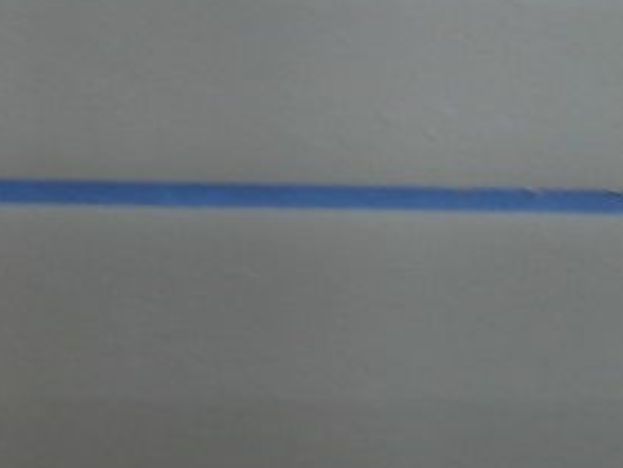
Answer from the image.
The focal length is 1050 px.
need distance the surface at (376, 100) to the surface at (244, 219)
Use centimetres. The direct distance between the surface at (376, 100) and the surface at (244, 219) works out to 7.2 centimetres.
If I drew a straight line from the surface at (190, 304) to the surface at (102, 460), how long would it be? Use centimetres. distance from the surface at (190, 304) to the surface at (102, 460) is roughly 7.1 centimetres
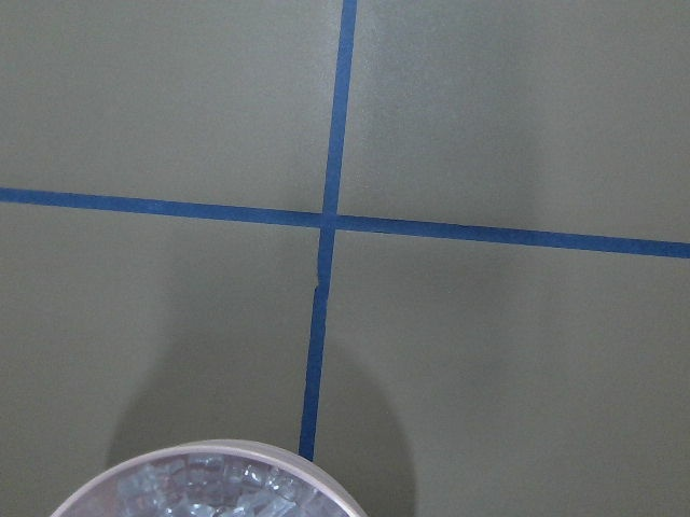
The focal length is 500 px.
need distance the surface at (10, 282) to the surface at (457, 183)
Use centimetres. The direct distance between the surface at (10, 282) and the surface at (457, 183) works out to 31.7 centimetres.
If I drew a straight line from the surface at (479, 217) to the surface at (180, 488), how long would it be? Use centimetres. distance from the surface at (479, 217) to the surface at (180, 488) is roughly 24.6 centimetres
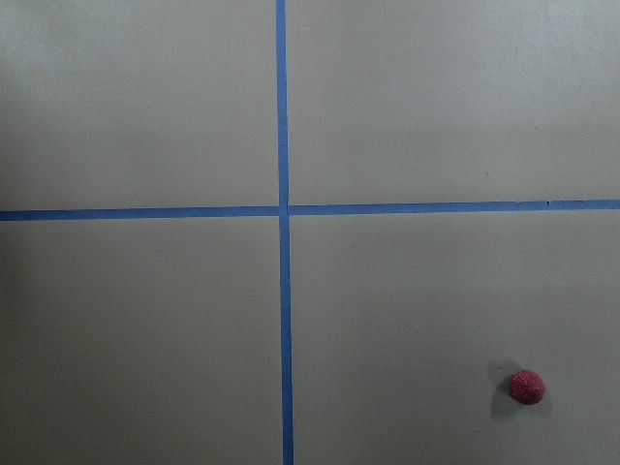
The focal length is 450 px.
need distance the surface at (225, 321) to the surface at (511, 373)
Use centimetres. The direct distance between the surface at (225, 321) and the surface at (511, 373) works out to 28.2 centimetres.
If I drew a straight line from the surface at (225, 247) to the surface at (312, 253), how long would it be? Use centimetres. distance from the surface at (225, 247) to the surface at (312, 253) is roughly 8.6 centimetres
